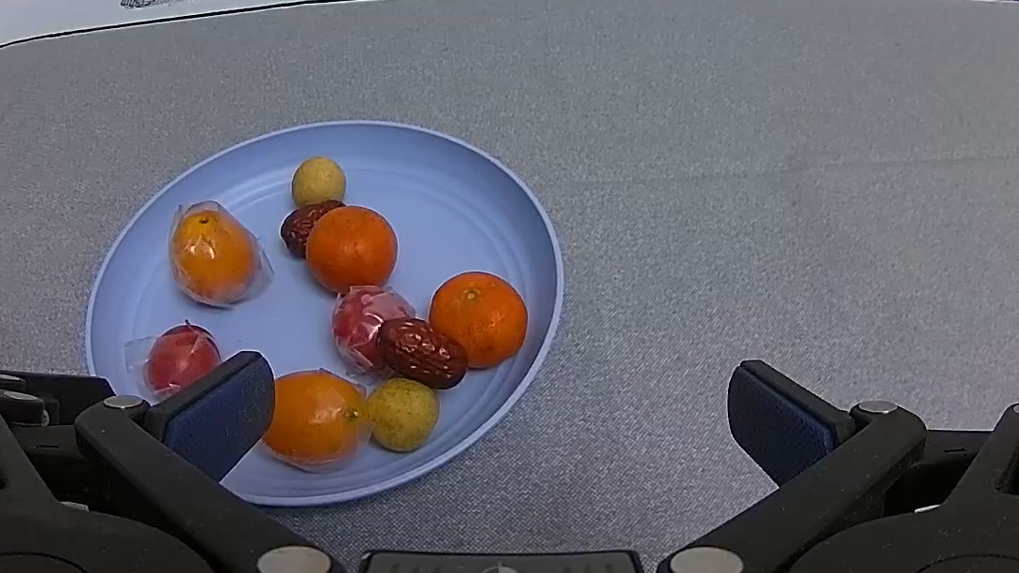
> Looking from the yellow fruit at (401, 409) in the image, is the light blue plate at (458, 210) up or down?
Up.
> Is the yellow fruit at (401, 409) under 2 inches across? Reply YES or NO.
YES.
